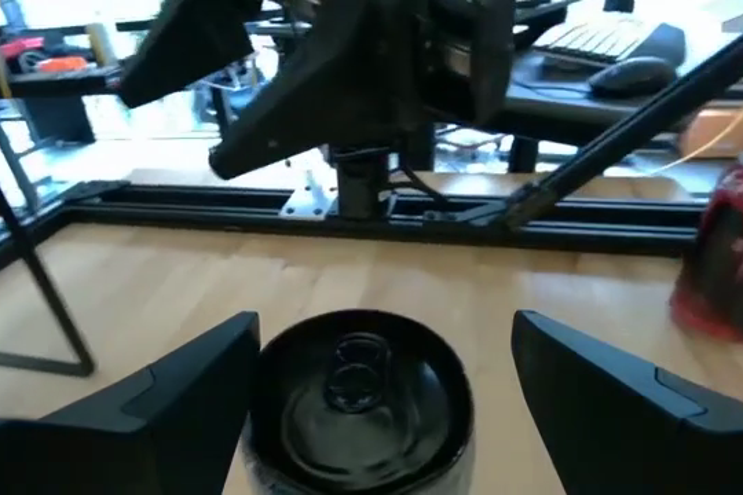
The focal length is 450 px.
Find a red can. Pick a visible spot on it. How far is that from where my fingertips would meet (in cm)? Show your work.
Where the fingertips would meet: pixel (379, 330), depth ≈ 11.0 cm
Red can: pixel (724, 290), depth ≈ 28.8 cm
Forward = object depth - fingertip depth = 28.8 - 11.0 = 17.8 cm
Right of the fingertips ≈ 24.2 cm
Down from the fingertips ≈ 0.6 cm
Total distance = √(forward² + right² + down²) = √(17.8² + 24.2² + 0.6²) = 30.0 cm
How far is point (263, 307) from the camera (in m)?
0.38
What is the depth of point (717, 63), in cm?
31.7
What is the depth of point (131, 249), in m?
0.48
